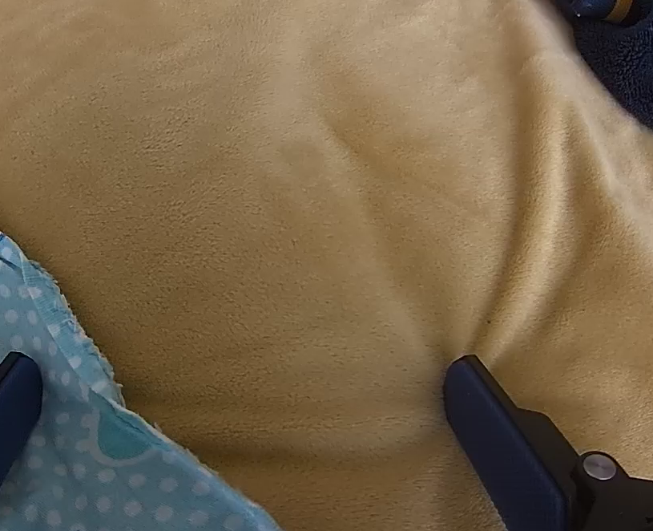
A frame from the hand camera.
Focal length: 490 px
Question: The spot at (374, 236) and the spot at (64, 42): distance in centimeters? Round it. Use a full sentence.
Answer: The direct distance between the spot at (374, 236) and the spot at (64, 42) works out to 11 cm.

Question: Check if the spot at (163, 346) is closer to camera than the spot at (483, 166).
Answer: yes

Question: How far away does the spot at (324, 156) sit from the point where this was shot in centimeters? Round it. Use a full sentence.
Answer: By my estimate, the spot at (324, 156) is 12 cm from the camera.

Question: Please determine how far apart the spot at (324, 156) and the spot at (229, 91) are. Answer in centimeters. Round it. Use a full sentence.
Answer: The segment joining the spot at (324, 156) and the spot at (229, 91) has a length of 3 cm.

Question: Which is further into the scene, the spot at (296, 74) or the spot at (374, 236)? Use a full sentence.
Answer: Out of the spot at (296, 74) and the spot at (374, 236), the one further from the camera is the spot at (296, 74).

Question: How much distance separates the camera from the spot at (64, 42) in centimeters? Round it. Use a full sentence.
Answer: From the lens, the spot at (64, 42) is about 13 cm away.

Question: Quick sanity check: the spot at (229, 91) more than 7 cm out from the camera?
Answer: yes

